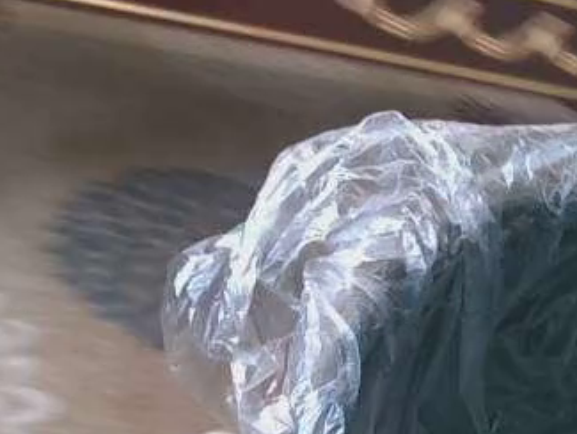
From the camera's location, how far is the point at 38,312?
727mm

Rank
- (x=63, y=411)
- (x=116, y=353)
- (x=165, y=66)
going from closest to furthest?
(x=63, y=411)
(x=116, y=353)
(x=165, y=66)

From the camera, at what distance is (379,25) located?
2.276 ft

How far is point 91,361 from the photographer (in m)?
0.69

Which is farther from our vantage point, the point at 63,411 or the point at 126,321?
the point at 126,321

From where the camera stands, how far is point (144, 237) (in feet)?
2.88

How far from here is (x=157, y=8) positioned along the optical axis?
0.64m

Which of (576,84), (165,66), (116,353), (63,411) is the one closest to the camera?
(63,411)

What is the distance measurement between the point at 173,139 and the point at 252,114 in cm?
19.4

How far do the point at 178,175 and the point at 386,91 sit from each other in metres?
0.63

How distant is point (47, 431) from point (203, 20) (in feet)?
1.30

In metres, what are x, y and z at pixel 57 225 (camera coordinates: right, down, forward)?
(-0.280, 0.011, 0.846)

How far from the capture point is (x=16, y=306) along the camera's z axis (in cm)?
72.2

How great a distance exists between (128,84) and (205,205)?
33.3 centimetres

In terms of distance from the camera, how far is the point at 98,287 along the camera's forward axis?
78.2cm

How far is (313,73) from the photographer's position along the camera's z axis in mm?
1457

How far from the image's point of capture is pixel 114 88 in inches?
45.77

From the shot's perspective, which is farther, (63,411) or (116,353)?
(116,353)

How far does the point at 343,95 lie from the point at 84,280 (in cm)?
77.5

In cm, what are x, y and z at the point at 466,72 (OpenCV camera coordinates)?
(18.4, -14.8, 74.4)

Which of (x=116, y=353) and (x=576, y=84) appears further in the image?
(x=576, y=84)

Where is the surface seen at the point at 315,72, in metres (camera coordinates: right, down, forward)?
(0.054, -0.292, 1.467)

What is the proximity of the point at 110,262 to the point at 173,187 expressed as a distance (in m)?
0.19
